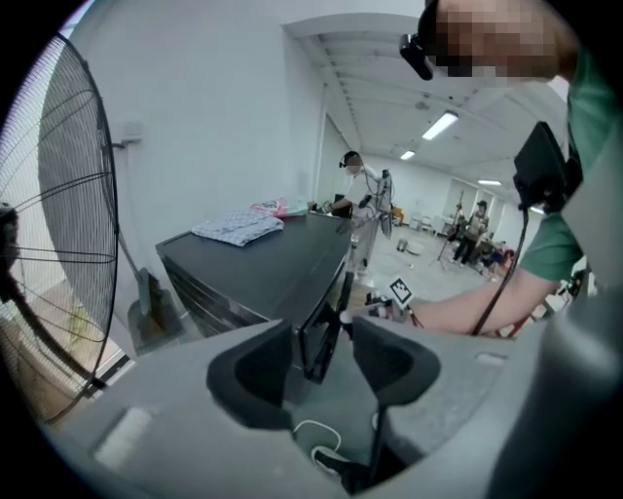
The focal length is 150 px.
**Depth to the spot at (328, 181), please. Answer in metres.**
3.13 m

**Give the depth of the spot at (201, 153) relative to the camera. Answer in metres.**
0.53 m

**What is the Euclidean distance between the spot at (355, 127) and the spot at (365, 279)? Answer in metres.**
3.75 m

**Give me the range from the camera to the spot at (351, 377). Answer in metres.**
0.38 m

